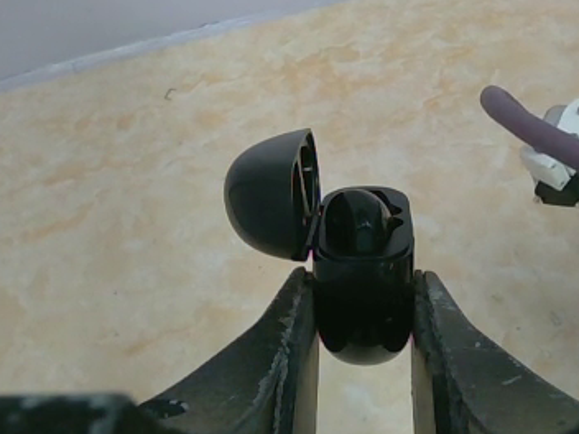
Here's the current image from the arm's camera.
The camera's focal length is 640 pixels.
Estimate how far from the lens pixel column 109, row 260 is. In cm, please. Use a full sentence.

From where the picture was taken, pixel column 109, row 260 is about 48.1 cm away.

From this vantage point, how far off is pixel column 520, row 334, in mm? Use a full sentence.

Pixel column 520, row 334 has a depth from the camera of 391 mm.

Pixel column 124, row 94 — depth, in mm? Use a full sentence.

Pixel column 124, row 94 lies at roughly 595 mm from the camera.

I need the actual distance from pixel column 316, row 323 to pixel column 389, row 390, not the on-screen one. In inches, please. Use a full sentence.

Pixel column 389, row 390 lies at a distance from pixel column 316, row 323 of about 10.8 in.

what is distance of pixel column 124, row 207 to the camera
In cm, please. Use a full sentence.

Seen from the camera, pixel column 124, row 207 lies at a depth of 51.0 cm.

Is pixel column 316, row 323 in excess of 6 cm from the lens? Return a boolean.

true

